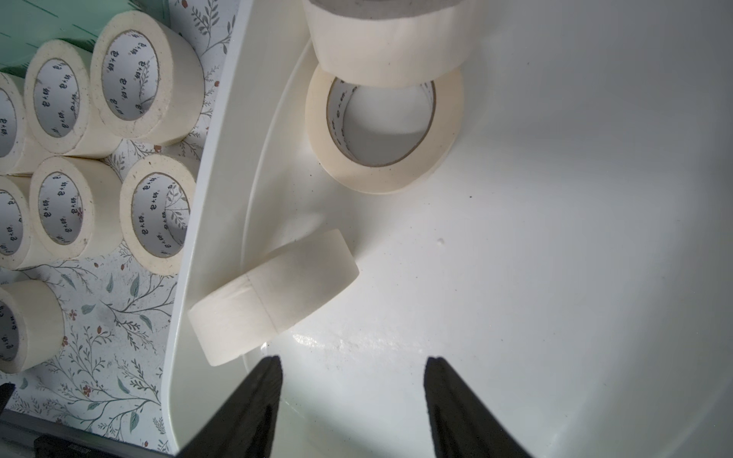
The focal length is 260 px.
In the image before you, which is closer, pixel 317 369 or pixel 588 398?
pixel 588 398

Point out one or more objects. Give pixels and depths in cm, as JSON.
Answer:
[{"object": "wall", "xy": [212, 260], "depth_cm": 20.7}]

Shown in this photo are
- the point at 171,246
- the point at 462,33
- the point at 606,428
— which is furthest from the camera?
the point at 171,246

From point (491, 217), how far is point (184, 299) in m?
0.246

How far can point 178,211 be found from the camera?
0.990ft

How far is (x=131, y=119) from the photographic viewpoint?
27.2cm

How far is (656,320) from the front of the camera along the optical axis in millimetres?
180

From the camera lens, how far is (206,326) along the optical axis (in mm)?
156

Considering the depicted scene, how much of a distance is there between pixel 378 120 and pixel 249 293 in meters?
0.166

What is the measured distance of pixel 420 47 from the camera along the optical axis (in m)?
0.144

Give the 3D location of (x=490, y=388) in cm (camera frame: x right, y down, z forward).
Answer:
(11.2, 12.8, 21.6)

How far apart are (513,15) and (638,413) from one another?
0.275 meters

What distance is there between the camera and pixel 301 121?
238mm

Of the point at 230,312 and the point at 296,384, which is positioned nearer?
the point at 230,312

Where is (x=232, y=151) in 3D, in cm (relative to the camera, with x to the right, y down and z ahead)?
(-9.4, -5.2, 19.5)

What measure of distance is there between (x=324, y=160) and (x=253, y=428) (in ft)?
0.549

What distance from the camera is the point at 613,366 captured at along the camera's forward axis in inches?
7.39

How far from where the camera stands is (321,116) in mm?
207
